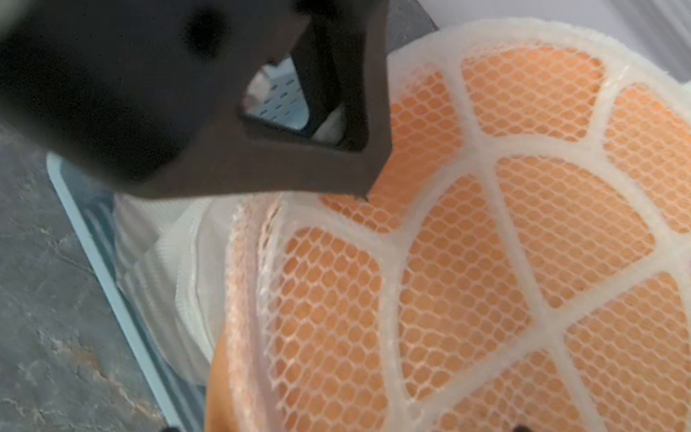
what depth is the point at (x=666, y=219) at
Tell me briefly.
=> Somewhere near 14.2 centimetres.
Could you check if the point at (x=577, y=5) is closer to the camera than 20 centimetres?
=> No.
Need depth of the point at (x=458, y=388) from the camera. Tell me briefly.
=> 12.3 centimetres, roughly.
